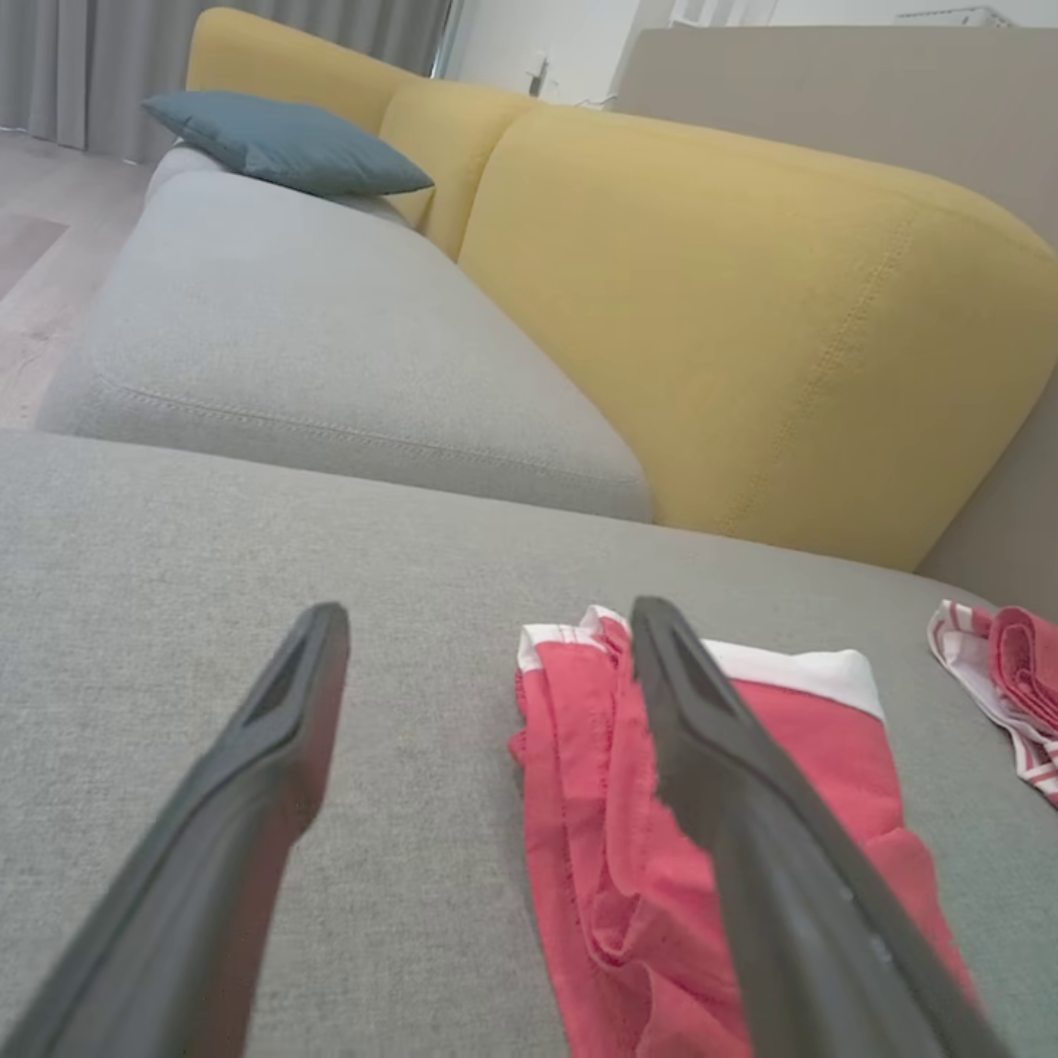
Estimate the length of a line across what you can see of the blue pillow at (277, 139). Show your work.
Actual span ≈ 65.8 cm
Edge pixels: (145, 103), (432, 183)
Span in the image = √((432 − 145)² + (183 − 103)²) = 298 px
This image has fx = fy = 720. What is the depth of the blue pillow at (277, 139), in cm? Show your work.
Distance = focal length × actual span ÷ span in the image = 720 × 65.8 ÷ 298 = 159.0 cm
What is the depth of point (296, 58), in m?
2.360
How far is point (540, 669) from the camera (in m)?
0.245
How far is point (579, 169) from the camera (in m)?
1.095
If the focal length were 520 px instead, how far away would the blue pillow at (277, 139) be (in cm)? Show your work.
Distance = focal length × actual span ÷ span in the image = 520 × 65.8 ÷ 298 = 114.8 cm
